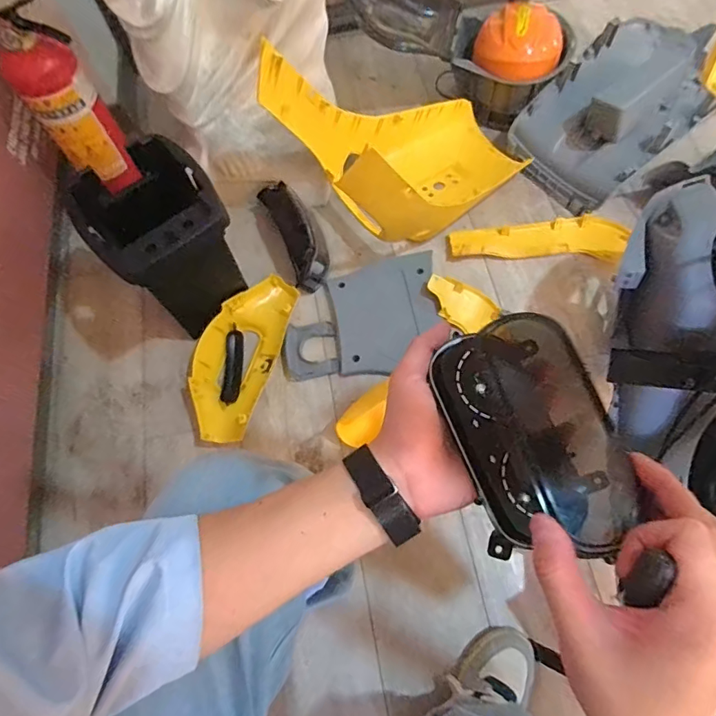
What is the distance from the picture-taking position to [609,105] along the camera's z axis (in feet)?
3.374

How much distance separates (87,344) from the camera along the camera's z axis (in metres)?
1.053

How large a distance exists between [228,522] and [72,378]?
86.1cm

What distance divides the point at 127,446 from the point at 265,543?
0.777 metres

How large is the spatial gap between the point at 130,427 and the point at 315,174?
0.715 m

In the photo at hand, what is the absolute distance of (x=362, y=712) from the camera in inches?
29.31

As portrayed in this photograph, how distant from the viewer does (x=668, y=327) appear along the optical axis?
514mm

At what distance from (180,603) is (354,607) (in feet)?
2.017

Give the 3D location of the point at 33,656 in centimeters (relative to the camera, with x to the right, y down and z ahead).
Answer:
(-18.0, 16.6, 25.2)

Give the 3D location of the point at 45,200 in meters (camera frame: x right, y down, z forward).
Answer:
(-0.722, -0.359, 1.106)

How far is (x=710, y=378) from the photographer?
0.494 m

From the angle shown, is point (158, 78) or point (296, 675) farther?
point (158, 78)

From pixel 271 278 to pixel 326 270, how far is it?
13.0 cm

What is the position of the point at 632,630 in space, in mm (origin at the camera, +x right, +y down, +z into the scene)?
(131, 131, 218)

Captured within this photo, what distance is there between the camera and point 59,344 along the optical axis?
103.9 cm

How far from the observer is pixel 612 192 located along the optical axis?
3.473 ft

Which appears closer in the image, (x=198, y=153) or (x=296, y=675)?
(x=296, y=675)

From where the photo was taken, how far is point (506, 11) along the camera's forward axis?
3.699ft

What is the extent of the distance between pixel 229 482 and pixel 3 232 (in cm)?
88.2

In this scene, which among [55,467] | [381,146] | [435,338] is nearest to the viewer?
[435,338]

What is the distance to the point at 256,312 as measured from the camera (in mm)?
1025

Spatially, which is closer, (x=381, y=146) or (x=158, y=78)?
(x=158, y=78)

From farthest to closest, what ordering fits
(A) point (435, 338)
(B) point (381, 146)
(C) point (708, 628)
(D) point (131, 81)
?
(D) point (131, 81)
(B) point (381, 146)
(A) point (435, 338)
(C) point (708, 628)
